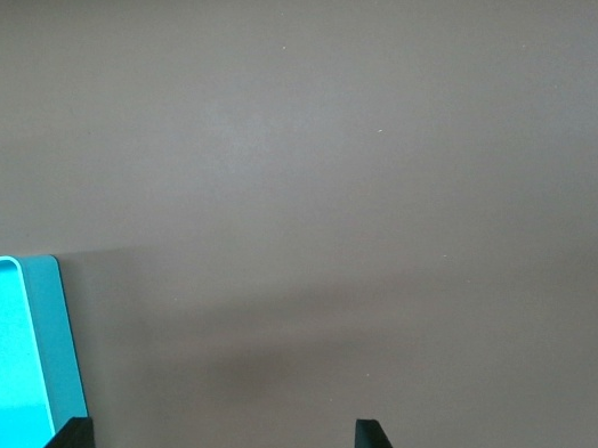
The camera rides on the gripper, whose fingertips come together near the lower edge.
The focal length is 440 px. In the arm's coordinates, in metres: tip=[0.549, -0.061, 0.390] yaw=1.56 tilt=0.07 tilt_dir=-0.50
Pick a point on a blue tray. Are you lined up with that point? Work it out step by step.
Blue tray: at (51, 325)
Going straight down, the gripper lands at: (257, 262)
Error right in the picture ~ -0.243 m
Error up in the picture ~ -0.064 m
Picture right, in the arm's axes = (cos(yaw), sin(yaw)) = (cos(1.56), sin(1.56)) = (0.011, 1.000)
Picture up, in the arm's axes = (-sin(yaw), cos(yaw)) = (-1.000, 0.011)
Move = error right * picture right + error up * picture up = -0.243 * (0.011, 1.000) + (-0.064) * (-1.000, 0.011) = (0.061, -0.244) m
New position = tip + move = (0.549, -0.061) + (0.061, -0.244) = (0.610, -0.305) m
Length of the move = sqrt(0.061**2 + (-0.244)**2) = 0.252 m
Lined up (within 0.02 m)? 0.252 >= 0.02, so no
